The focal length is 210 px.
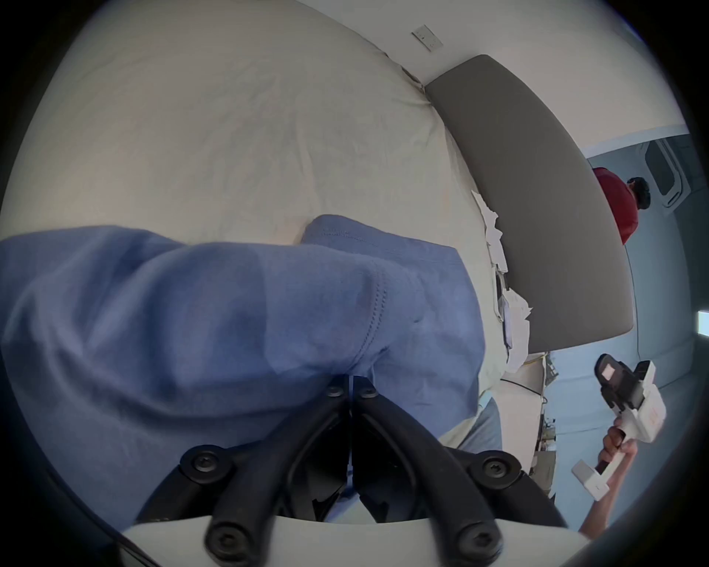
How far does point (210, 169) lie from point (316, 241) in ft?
0.262

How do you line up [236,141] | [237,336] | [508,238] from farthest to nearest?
[508,238]
[236,141]
[237,336]

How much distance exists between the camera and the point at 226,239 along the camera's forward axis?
9.3 cm

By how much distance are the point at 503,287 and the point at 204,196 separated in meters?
0.770

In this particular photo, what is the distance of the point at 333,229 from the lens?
136mm

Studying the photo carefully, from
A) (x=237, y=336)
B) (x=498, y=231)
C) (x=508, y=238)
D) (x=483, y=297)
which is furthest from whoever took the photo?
(x=508, y=238)

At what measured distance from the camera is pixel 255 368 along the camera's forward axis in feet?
0.269

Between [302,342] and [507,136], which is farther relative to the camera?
[507,136]

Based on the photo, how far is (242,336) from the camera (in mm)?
80

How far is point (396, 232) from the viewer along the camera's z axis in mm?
198

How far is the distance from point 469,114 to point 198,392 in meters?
1.197

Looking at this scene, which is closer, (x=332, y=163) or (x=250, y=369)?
(x=250, y=369)

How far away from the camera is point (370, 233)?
0.511 feet

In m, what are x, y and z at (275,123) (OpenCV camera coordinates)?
(-0.062, -0.125, 0.125)

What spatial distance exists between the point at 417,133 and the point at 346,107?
0.769 feet

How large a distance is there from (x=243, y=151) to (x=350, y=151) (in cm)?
10.9

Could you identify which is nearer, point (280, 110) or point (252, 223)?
point (252, 223)

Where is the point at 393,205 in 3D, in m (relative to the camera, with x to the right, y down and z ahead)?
(0.040, -0.082, 0.206)

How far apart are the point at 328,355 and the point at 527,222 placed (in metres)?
0.805

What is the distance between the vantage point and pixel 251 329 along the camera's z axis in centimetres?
8.2

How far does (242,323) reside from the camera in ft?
0.262

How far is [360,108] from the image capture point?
0.724 feet

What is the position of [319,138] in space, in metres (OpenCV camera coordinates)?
(-0.031, -0.128, 0.154)
